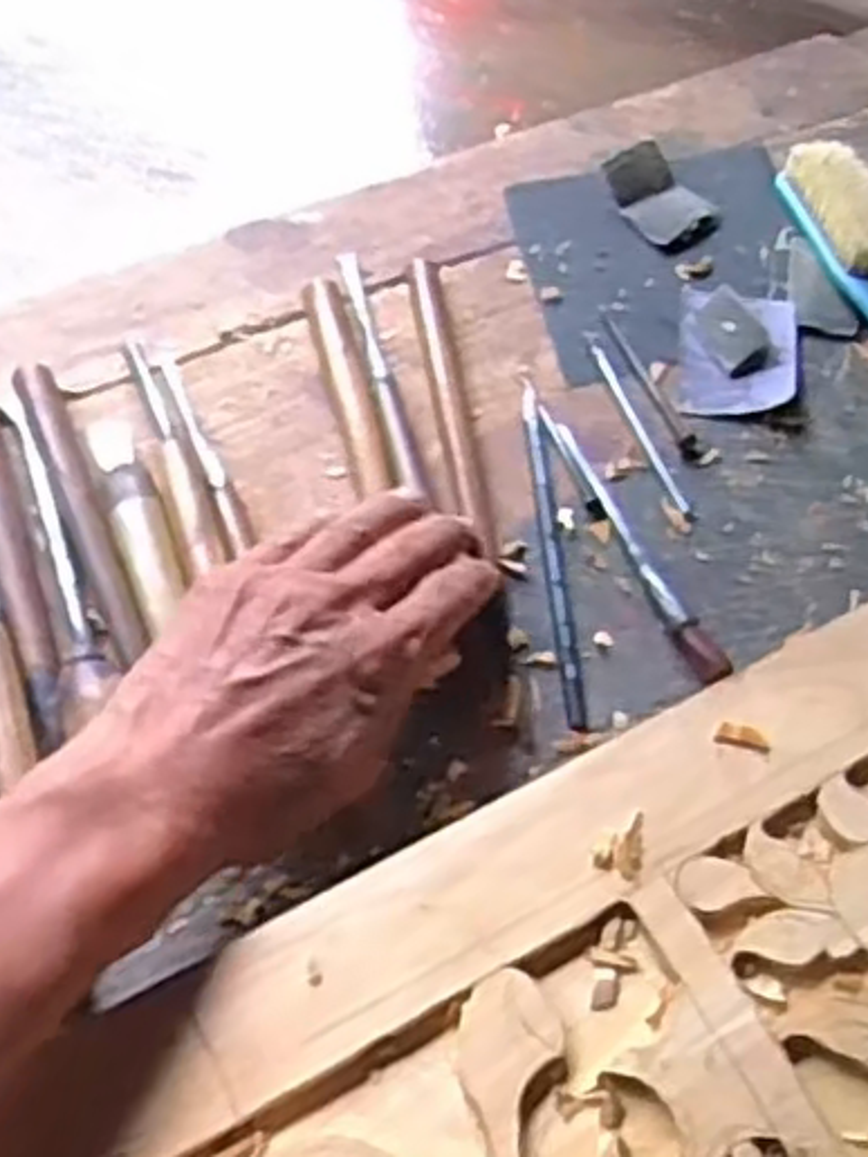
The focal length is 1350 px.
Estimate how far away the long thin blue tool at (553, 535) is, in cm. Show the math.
Edge pixels: (530, 383), (577, 733)
Actual size across the view ≈ 15.1 cm
Size in the image = sqrt((577 - 530)^2 + (733 - 383)^2) = 353 px
Distance = focal length * actual size / size in the image = 1350 * 15.1 / 353 = 57.7 cm
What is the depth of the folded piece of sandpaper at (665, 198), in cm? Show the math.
Edge pixels: (613, 154), (697, 241)
Actual size across the view ≈ 6.1 cm
Size in the image = sqrt((697 - 613)^2 + (241 - 154)^2) = 121 px
Distance = focal length * actual size / size in the image = 1350 * 6.1 / 121 = 68.1 cm
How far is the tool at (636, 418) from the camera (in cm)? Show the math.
Edge pixels: (587, 333), (689, 522)
Actual size across the view ≈ 9.7 cm
Size in the image = sqrt((689 - 587)^2 + (522 - 333)^2) = 215 px
Distance = focal length * actual size / size in the image = 1350 * 9.7 / 215 = 60.9 cm
